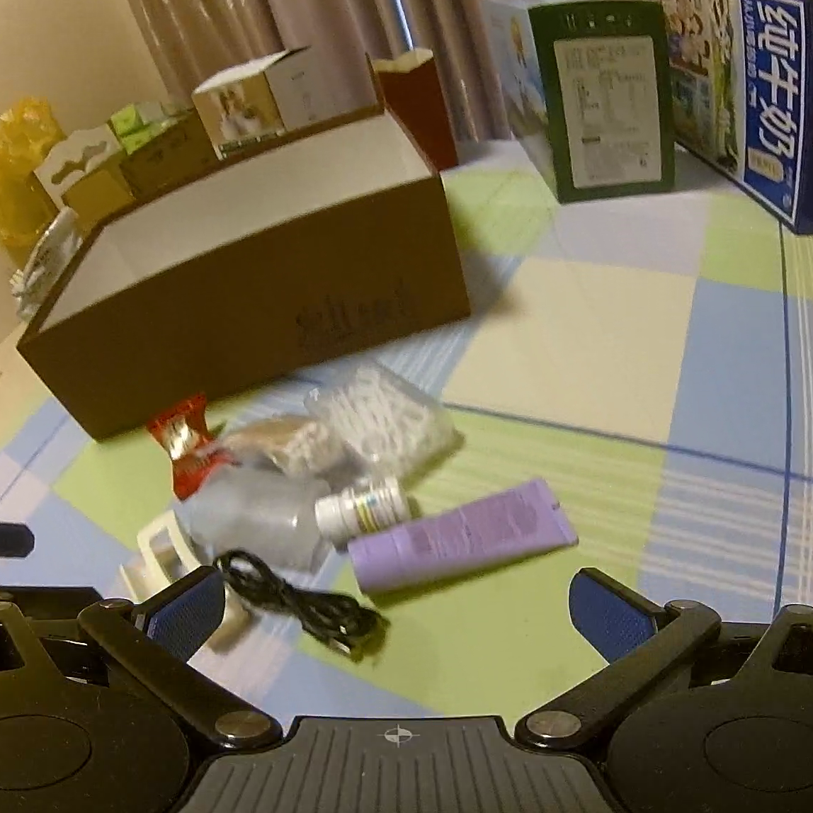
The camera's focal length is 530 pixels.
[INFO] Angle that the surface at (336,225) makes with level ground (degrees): 89
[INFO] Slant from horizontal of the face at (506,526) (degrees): 17
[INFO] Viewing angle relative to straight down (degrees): 45
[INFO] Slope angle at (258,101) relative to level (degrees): 89
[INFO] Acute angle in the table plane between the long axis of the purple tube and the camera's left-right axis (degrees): 16
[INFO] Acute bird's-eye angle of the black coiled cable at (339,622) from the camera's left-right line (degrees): 28
